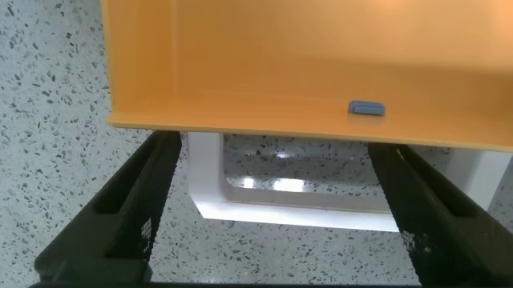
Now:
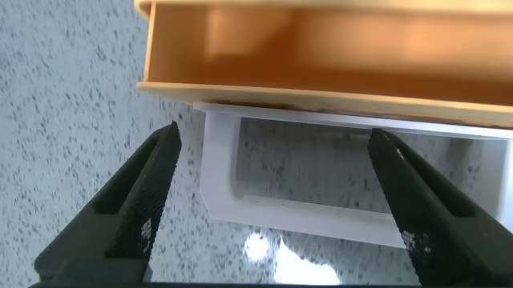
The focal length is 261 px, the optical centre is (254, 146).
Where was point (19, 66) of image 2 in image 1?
out of view
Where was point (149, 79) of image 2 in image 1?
moved
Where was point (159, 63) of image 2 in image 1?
moved
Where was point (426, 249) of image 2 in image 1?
on the gripper
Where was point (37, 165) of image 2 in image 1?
out of view
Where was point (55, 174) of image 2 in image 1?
out of view
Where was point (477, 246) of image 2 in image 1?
on the gripper
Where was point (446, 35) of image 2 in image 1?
out of view
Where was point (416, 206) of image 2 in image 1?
on the gripper
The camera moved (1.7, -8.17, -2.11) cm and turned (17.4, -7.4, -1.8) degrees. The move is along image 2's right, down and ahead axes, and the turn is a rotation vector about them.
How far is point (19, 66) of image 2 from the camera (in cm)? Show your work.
In image 1: out of view, so can't triangulate
Depth: about 19.1 cm
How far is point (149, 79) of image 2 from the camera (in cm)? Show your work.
In image 1: it moved, so can't triangulate
Depth: about 10.9 cm
